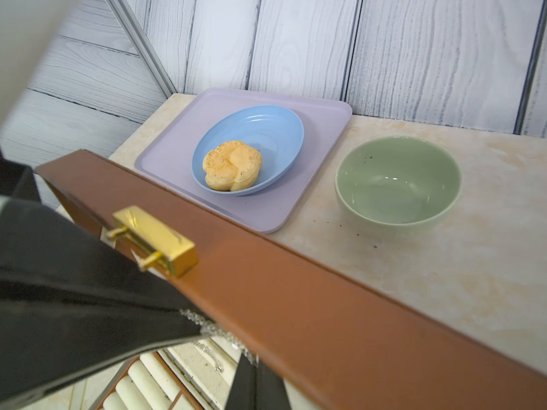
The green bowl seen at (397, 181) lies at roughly 11.5 in from the camera.
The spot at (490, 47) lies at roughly 11.3 in from the camera.
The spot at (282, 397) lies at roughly 2.5 in from the camera.
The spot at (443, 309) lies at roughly 8.9 in from the camera.
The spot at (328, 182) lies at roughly 13.1 in from the camera.
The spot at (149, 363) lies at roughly 7.5 in from the camera.
